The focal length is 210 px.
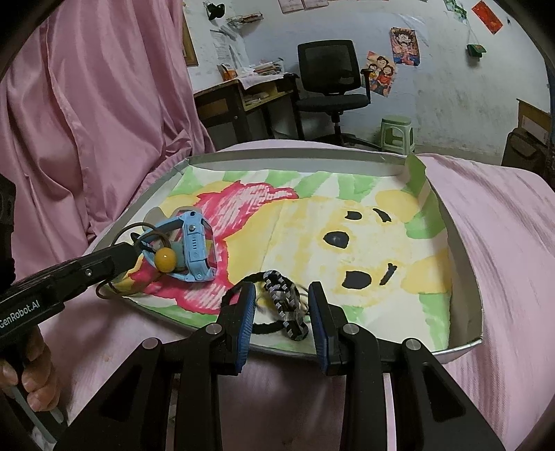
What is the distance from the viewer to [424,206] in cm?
18.5

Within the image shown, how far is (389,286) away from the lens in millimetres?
140

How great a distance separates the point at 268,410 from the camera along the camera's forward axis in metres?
0.09

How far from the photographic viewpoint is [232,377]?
0.359 feet

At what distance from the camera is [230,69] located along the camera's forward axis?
114.5cm

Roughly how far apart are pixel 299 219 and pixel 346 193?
0.235 feet

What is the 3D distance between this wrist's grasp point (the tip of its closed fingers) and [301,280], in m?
0.03

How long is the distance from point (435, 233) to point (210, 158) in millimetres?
324

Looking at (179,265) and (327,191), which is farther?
(327,191)

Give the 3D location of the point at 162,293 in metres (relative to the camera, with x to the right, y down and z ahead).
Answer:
(-0.099, 0.050, 0.156)

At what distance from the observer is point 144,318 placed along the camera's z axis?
0.15 m

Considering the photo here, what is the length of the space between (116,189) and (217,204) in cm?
56.2

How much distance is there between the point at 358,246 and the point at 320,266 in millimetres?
40

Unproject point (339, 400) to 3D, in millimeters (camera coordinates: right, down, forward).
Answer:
(34, 94, 90)

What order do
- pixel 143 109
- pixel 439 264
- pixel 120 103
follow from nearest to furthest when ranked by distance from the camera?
pixel 439 264 → pixel 120 103 → pixel 143 109

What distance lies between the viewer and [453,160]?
27.8 centimetres

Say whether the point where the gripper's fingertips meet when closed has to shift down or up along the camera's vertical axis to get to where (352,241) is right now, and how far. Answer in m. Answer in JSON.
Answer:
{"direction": "up", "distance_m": 0.030}

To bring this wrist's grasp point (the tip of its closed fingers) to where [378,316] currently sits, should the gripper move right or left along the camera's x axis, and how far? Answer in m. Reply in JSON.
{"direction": "right", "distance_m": 0.065}

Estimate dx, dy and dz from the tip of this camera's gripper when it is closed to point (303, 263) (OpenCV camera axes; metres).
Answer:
(0.019, -0.013, 0.040)

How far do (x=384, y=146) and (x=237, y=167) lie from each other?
5.324 feet

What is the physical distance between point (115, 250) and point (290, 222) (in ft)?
0.51

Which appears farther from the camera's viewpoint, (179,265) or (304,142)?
(304,142)

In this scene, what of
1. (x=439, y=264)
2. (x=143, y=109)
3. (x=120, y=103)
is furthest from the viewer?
(x=143, y=109)

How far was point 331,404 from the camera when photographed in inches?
3.50

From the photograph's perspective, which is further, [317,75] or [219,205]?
[317,75]

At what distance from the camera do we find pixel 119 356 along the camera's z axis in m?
0.12

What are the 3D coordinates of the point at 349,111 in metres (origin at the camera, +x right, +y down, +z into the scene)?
(0.624, -1.083, 1.591)
